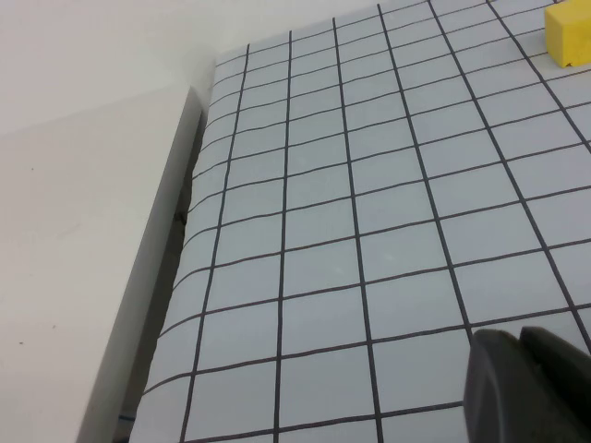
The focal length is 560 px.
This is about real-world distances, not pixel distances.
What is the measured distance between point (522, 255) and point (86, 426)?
0.269 meters

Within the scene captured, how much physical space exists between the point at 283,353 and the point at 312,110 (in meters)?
0.254

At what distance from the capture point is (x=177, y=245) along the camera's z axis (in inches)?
20.60

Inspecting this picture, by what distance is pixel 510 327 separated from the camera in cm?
27.1

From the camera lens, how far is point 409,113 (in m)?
0.439

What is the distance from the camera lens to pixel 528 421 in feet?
0.242

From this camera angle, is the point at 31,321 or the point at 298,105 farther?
the point at 298,105

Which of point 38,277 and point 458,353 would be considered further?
point 38,277

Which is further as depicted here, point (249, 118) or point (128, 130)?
point (128, 130)

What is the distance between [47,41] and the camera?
2.153 feet

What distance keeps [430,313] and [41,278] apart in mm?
327

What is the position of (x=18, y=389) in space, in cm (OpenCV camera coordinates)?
(-18.3, 10.6, 37.2)

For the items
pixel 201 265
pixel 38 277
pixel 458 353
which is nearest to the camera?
pixel 458 353

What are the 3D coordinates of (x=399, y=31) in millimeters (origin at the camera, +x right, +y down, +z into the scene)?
(99, -193, 555)

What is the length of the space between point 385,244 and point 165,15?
0.440 m

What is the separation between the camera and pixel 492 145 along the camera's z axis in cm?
37.8

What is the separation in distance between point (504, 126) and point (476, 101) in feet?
0.141

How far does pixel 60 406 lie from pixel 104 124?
15.88 inches

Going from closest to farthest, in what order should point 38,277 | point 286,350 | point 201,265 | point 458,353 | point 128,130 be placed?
point 458,353 < point 286,350 < point 201,265 < point 38,277 < point 128,130

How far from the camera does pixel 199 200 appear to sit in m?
0.437

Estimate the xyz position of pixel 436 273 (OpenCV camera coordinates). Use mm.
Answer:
(76, 25, 309)

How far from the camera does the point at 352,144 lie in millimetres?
429

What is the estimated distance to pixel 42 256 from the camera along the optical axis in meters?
0.488
